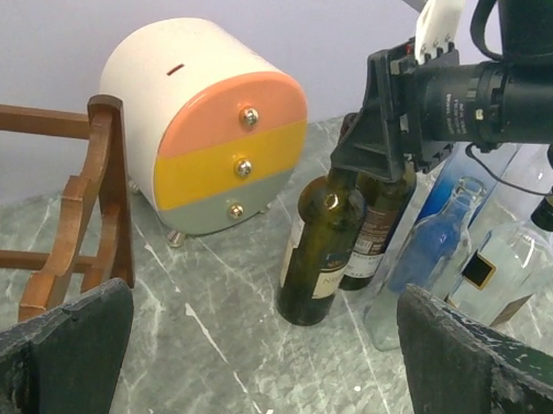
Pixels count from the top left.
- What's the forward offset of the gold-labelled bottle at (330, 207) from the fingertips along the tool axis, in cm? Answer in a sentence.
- Moving straight along its axis, the tool tip reaches the level of the gold-labelled bottle at (330, 207) after 25.1cm.
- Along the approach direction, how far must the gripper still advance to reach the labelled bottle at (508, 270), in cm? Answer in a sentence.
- The forward offset of the labelled bottle at (508, 270) from the gripper's fingertips along the gripper's axis is 21.2cm.
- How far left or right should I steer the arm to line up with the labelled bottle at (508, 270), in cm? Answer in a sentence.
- The off-center distance of the labelled bottle at (508, 270) from the gripper centerline is 24.7cm to the right.
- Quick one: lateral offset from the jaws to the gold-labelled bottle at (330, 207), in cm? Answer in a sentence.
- With respect to the gripper tips, the lateral displacement of the gold-labelled bottle at (330, 207) is 5.3cm to the right.
